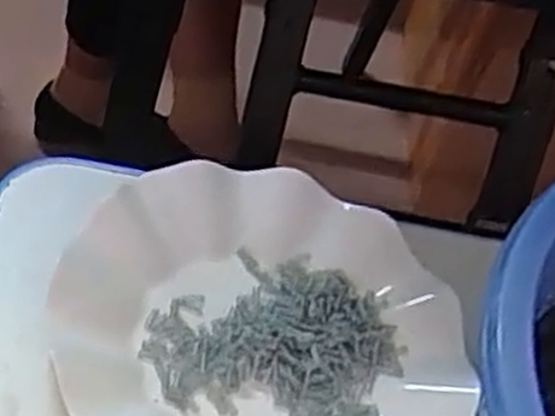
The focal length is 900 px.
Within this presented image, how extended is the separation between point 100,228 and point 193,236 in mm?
47

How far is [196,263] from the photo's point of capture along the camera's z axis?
44.2 centimetres

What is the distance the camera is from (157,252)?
1.434 feet

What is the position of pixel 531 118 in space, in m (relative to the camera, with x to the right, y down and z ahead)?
(0.167, -0.061, 0.697)

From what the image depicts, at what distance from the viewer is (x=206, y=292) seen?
0.435 metres

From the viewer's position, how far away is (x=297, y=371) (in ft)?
1.367

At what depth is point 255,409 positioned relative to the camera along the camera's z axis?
40.6cm

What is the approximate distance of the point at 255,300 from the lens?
43.7cm

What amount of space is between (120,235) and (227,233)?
5.4 centimetres

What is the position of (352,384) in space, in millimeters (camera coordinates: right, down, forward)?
(31, 79, 423)

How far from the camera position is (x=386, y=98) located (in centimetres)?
64.0

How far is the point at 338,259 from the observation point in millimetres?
459

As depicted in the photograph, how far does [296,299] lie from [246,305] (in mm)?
23

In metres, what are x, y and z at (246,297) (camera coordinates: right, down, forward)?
(-0.016, 0.043, 0.439)

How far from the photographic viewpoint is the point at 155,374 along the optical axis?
1.311ft

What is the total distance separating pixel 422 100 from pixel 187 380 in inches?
12.60
